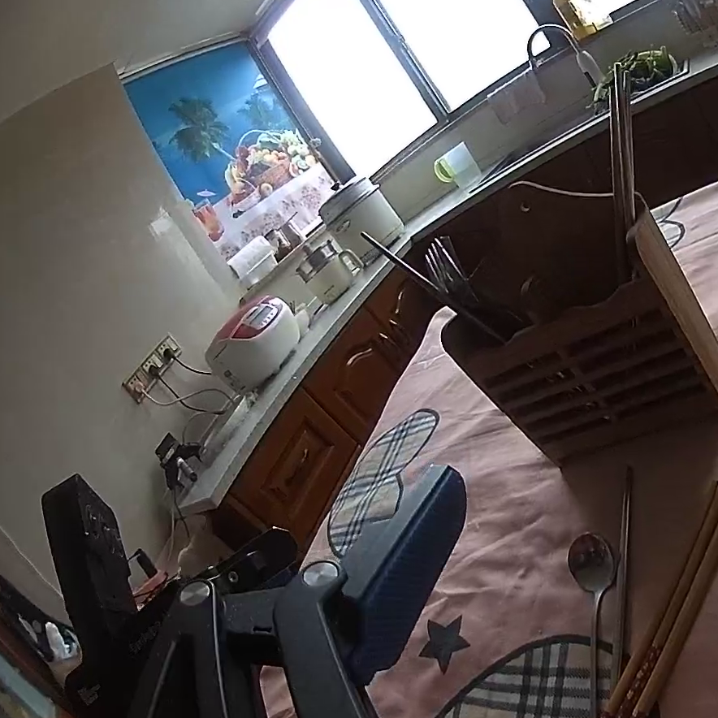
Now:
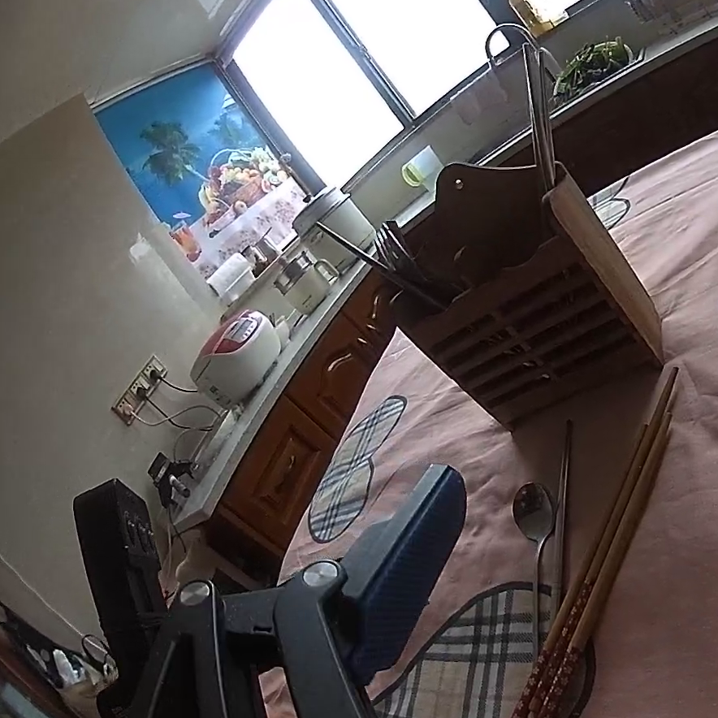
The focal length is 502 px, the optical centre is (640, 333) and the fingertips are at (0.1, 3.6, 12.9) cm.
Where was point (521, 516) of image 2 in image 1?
[578, 567]
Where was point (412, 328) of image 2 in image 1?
[465, 357]
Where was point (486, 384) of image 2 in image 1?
[541, 420]
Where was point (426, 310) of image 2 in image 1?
[482, 340]
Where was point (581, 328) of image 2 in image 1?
[652, 374]
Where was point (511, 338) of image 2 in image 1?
[574, 378]
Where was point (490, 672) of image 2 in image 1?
out of view
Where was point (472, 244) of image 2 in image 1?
[538, 275]
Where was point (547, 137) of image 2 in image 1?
[628, 167]
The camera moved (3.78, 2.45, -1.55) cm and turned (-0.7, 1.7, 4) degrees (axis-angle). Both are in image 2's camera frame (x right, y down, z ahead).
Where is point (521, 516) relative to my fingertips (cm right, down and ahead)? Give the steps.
In image 1: (578, 567)
Lens distortion: too large to triangulate
Estimated depth ≈ 29.2 cm
Right of the camera ≈ -7.4 cm
Down from the camera ≈ 11.4 cm
Offset = (right, down, depth) - fingertips = (-7.4, 11.4, 29.2) - (0.1, 3.6, 12.9) = (-7.5, 7.8, 16.3) cm
If I closed now, would that point be between the fingertips? no
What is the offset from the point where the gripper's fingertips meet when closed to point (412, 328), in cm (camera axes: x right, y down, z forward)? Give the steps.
In image 1: (465, 357)
Lens distortion: too large to triangulate
Estimated depth ≈ 32.3 cm
Right of the camera ≈ -15.8 cm
Down from the camera ≈ -0.4 cm
Offset = (right, down, depth) - fingertips = (-15.8, -0.4, 32.3) - (0.1, 3.6, 12.9) = (-15.9, -4.0, 19.4) cm
If I closed now, would that point be between the fingertips? no
